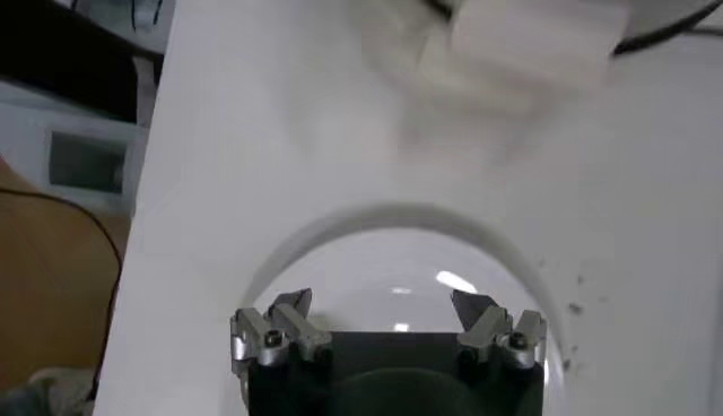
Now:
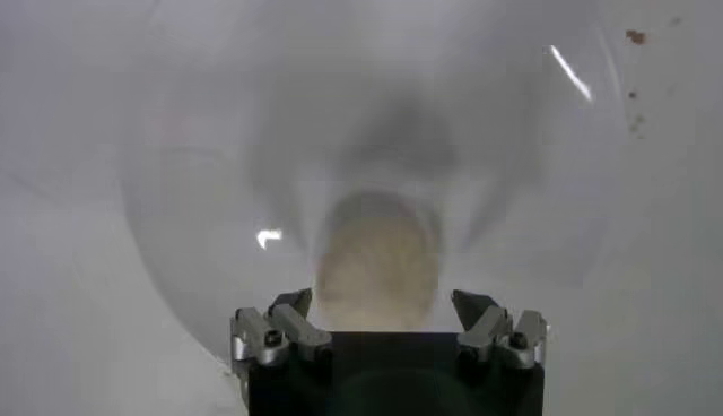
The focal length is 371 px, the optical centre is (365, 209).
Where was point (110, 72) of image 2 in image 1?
[223, 306]
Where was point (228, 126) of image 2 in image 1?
hidden
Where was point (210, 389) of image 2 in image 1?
out of view
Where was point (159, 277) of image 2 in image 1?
out of view
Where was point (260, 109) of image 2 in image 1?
hidden
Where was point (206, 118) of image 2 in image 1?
hidden
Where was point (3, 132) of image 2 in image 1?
[148, 340]
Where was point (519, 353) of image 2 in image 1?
on the gripper
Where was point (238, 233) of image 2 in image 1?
out of view
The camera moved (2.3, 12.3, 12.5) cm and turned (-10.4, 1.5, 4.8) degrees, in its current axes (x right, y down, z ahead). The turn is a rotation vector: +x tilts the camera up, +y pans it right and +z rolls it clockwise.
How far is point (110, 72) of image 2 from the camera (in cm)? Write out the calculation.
In image 1: (223, 306)
Lens distortion: small
With the camera's turn undone = (223, 306) rotated by (10.4, -1.5, -4.8) degrees = (222, 249)
Shift in y = 249 - 72 = 177 px
Pixels from centre = 249 - 209 = 40 px
Depth = (focal length × move down - pixels from centre × move ahead) / shift = (371 × 12.3 - 40 × 12.5) / 177 = (4563.3 - 500) / 177 = 4063.3 / 177 = 23.0 cm
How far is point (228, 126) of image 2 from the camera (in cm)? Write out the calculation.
In image 1: hidden, so can't triangulate
Depth by eye ≈ 23.7 cm
